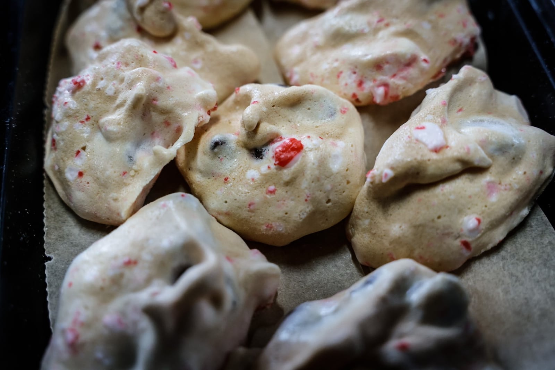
breadth of the meringue cookie at column 277, row 162 - 5.2 centimetres
depth reading for the meringue cookie at column 277, row 162 - 17.5 centimetres
